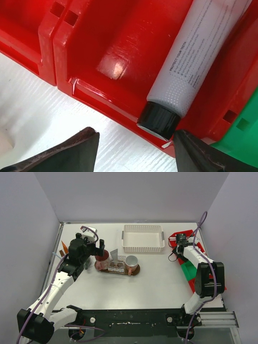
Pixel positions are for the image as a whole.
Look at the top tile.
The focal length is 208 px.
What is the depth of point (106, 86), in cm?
17.5
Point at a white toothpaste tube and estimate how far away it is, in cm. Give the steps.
Pixel: (191, 60)
Endpoints: (172, 45), (209, 67)
Span in pixels = sqrt((209 - 172)^2 + (67 - 45)^2) = 43 px
Actual span: about 2.9 cm
Distance from the camera = focal length * actual span / span in pixels = 208 * 2.9 / 43 = 14.0 cm
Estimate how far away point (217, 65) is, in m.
0.180
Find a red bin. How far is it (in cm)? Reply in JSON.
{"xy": [95, 46], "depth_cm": 16.9}
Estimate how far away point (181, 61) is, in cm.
13.4
